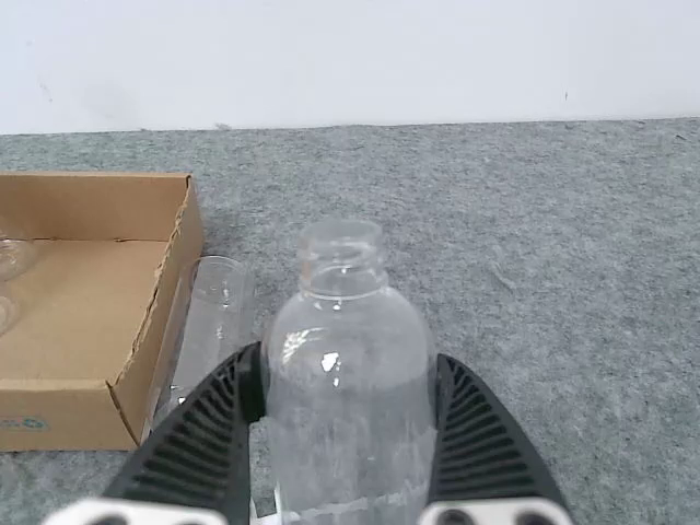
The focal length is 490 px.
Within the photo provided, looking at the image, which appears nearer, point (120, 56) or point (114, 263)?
point (114, 263)

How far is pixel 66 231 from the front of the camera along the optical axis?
329 mm

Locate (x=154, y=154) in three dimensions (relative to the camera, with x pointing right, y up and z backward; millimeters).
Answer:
(-179, 95, -430)

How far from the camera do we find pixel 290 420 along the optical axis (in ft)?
0.408

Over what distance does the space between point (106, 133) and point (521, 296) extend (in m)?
0.387

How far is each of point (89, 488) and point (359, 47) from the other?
38.6 centimetres

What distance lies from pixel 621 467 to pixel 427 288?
146 millimetres

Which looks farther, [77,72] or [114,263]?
[77,72]

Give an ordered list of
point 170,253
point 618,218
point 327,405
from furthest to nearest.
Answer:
point 618,218 → point 170,253 → point 327,405

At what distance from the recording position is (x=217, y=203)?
0.382 m

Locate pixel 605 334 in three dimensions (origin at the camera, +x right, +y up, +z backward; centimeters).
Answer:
(15.2, -4.4, -30.8)

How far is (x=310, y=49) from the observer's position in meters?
0.436

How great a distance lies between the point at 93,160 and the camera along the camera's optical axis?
418 mm

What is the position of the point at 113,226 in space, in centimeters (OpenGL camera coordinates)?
(-16.4, 2.4, -32.9)

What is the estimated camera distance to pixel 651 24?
0.466 meters

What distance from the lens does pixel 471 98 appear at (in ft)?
1.604

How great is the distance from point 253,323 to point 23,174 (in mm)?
166

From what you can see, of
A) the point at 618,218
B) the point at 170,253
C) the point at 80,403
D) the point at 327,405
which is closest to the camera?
the point at 327,405

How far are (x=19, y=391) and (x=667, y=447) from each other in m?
0.300

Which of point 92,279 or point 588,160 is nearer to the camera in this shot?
point 92,279

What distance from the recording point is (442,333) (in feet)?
0.986

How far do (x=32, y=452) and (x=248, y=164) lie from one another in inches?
10.47

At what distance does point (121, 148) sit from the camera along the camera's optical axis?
0.435 meters
